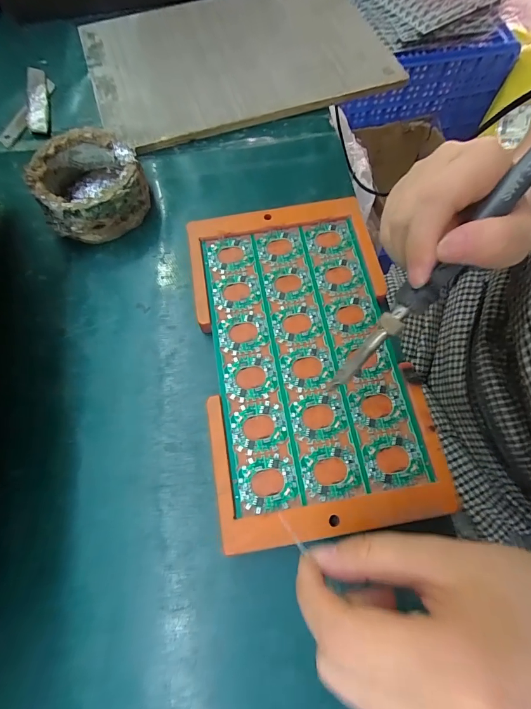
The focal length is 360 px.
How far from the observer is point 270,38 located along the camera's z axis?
378mm

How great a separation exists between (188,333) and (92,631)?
0.19m

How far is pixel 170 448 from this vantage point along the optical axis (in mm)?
241

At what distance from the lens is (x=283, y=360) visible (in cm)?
24.9

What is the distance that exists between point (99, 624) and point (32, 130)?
40.9 centimetres

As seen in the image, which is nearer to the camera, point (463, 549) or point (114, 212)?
point (463, 549)

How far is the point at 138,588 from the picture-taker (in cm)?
21.1

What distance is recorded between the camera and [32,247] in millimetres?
299

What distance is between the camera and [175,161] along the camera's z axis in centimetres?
33.3

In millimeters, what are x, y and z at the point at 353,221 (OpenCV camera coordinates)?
(70, -107, 290)

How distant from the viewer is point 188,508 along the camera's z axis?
0.23 meters

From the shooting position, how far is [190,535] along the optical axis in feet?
0.73

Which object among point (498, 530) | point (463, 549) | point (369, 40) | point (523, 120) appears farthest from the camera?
point (523, 120)

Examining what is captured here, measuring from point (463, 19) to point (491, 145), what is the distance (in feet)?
3.41

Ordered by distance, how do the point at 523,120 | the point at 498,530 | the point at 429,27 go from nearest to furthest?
the point at 498,530, the point at 429,27, the point at 523,120

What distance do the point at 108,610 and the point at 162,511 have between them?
58mm

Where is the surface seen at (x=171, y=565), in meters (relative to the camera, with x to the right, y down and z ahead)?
(-0.056, 0.126, 0.216)

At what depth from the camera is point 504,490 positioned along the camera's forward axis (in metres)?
0.33

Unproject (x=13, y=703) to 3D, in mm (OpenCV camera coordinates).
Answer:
(-134, 185, 192)

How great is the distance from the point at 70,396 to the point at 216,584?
156 millimetres

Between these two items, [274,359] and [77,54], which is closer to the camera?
[274,359]

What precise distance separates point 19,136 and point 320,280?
319 mm

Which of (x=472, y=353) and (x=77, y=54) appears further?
(x=77, y=54)
